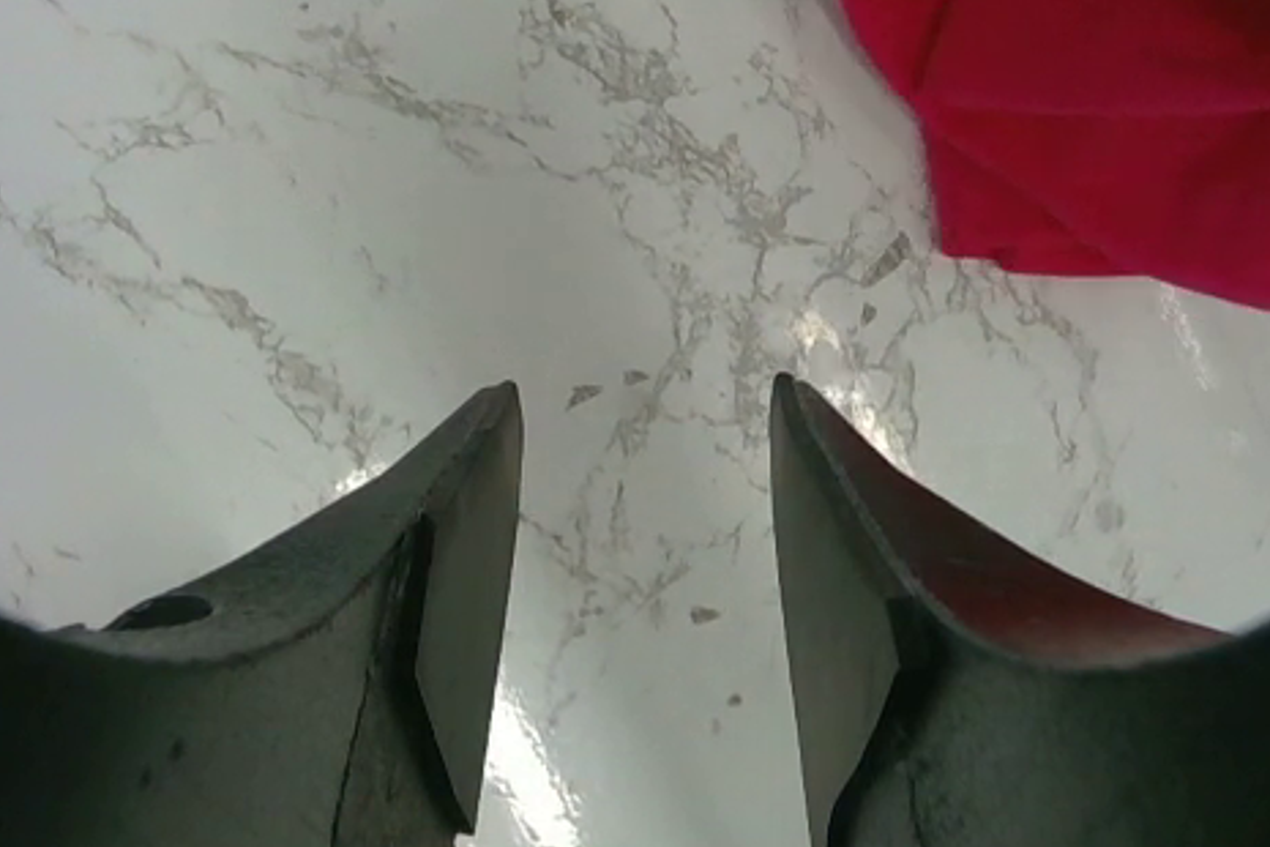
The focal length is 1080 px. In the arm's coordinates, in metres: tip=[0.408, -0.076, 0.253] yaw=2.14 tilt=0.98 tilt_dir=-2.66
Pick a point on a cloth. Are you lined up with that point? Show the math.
Cloth: at (1241, 99)
Where the gripper would land if it went straight down: (558, 391)
Error right in the image ≈ 0.174 m
Error up in the image ≈ 0.077 m
Image right, in the arm's axes = (cos(yaw), sin(yaw)) = (cos(2.14), sin(2.14)) = (-0.539, 0.842)
Image up, in the arm's axes = (-sin(yaw), cos(yaw)) = (-0.842, -0.539)
Move = error right × image right + error up × image up = 0.174 × (-0.539, 0.842) + 0.077 × (-0.842, -0.539) = (-0.159, 0.105) m
New position = tip + move = (0.408, -0.076) + (-0.159, 0.105) = (0.249, 0.029) m
Distance to move = √((-0.159)² + 0.105²) = 0.191 m
Lined up (within 0.02 m)? 0.191 ≥ 0.02, so no
